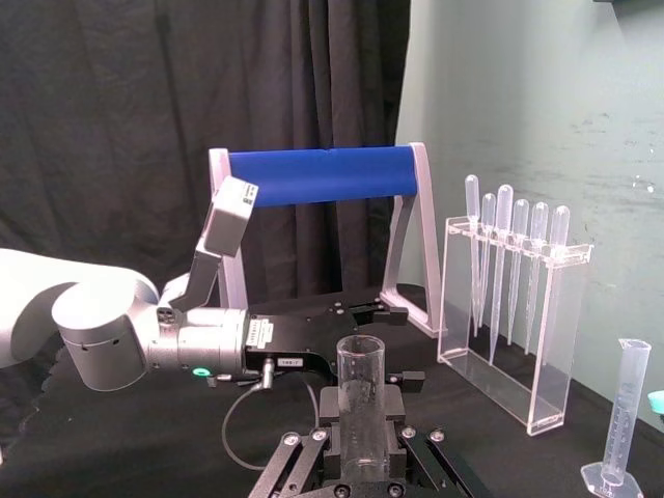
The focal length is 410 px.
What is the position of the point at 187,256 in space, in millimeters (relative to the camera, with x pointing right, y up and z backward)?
(-425, -3, -1165)

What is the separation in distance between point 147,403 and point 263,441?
0.524 ft

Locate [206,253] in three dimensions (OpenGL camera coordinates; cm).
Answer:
(-8.9, 0.1, -28.2)

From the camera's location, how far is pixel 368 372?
0.146m

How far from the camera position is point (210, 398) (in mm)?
477

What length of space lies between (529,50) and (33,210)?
1.254m

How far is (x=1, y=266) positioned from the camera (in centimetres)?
34.6

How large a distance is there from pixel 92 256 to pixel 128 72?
1.639ft

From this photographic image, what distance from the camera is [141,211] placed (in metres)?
1.112

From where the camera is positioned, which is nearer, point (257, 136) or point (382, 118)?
point (382, 118)

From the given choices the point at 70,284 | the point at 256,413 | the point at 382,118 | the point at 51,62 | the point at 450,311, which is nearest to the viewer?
the point at 70,284

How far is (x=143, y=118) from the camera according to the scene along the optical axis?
1053mm

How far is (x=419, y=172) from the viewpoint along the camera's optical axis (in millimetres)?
591

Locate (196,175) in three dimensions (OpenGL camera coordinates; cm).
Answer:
(-38.0, 21.8, -111.3)

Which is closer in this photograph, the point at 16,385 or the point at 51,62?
the point at 51,62

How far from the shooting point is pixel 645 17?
0.623m

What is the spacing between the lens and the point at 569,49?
747mm

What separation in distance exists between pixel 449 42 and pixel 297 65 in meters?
0.417

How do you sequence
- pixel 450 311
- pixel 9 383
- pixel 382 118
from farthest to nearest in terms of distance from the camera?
pixel 9 383 > pixel 382 118 > pixel 450 311

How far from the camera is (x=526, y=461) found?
0.375 meters

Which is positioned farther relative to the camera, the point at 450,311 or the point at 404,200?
the point at 404,200

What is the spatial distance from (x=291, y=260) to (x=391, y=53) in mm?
614

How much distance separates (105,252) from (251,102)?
57.8 cm
